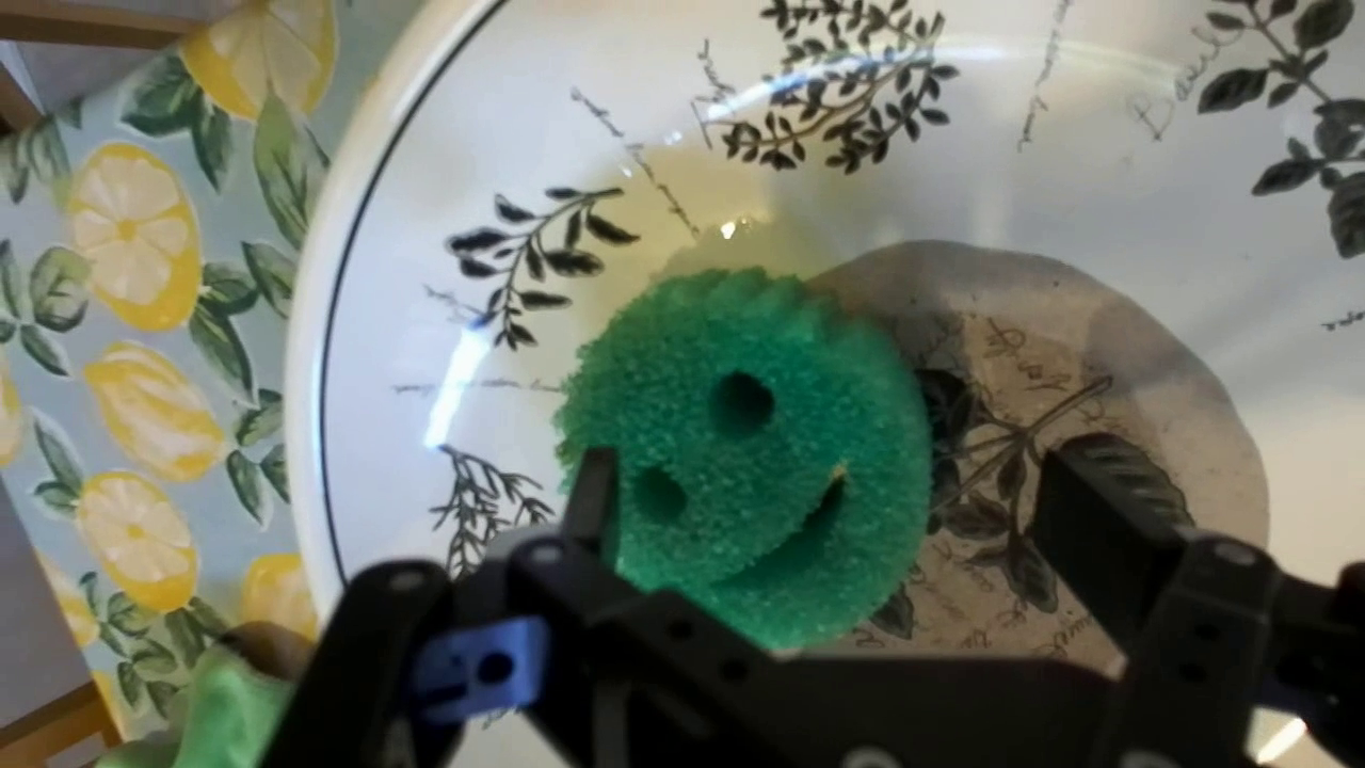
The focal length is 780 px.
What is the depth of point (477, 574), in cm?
11.9
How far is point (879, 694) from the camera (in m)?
0.089
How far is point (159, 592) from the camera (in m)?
0.383
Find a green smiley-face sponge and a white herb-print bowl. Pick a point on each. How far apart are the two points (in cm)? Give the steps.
Green smiley-face sponge: pixel (737, 468), depth: about 17.7 cm
White herb-print bowl: pixel (374, 341), depth: about 21.4 cm
Gap in the image plane: about 10.2 cm
Depth gap = 21.4 - 17.7 = 3.7 cm
Distance = sqrt(gap in the image plane^2 + depth gap^2) = sqrt(10.2^2 + 3.7^2) = 10.9 cm
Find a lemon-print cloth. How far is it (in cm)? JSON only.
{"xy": [148, 415], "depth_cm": 34.9}
